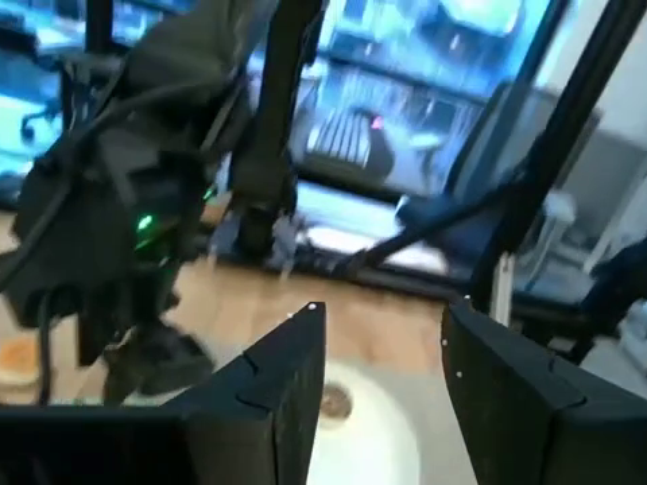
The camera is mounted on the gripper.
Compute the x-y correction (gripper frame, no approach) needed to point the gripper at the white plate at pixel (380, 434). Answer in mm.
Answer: 25 millimeters right, then 277 millimeters down.
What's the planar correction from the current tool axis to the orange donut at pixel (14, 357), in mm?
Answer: 314 millimeters left, then 175 millimeters down.
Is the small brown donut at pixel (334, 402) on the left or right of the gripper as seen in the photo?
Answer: Left.
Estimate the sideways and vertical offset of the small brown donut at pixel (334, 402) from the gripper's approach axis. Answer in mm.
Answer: 22 millimeters left, then 248 millimeters down.
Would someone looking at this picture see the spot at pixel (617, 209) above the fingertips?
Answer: Yes.
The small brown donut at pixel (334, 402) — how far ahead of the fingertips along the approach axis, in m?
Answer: Around 0.272 meters.
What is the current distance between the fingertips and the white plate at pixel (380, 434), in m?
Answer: Around 0.379 meters.
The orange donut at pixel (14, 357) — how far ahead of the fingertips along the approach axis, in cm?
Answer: Around 24.0 centimeters.
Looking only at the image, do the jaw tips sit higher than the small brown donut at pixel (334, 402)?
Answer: Yes.
